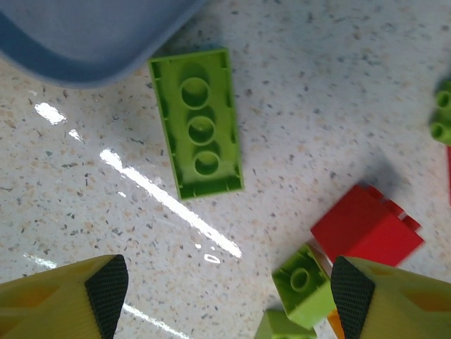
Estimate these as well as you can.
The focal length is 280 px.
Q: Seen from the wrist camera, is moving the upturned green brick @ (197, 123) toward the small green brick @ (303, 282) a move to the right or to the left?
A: right
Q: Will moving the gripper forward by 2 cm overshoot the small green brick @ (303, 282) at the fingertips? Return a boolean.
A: False
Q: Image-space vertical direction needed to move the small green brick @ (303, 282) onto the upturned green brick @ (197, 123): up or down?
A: up
